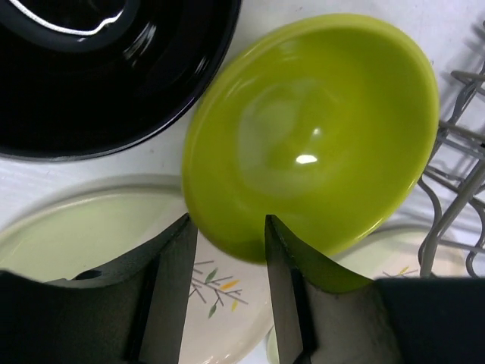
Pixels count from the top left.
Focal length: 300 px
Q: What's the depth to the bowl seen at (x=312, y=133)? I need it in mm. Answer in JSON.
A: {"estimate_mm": 161}
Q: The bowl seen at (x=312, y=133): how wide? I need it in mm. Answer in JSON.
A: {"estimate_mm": 110}
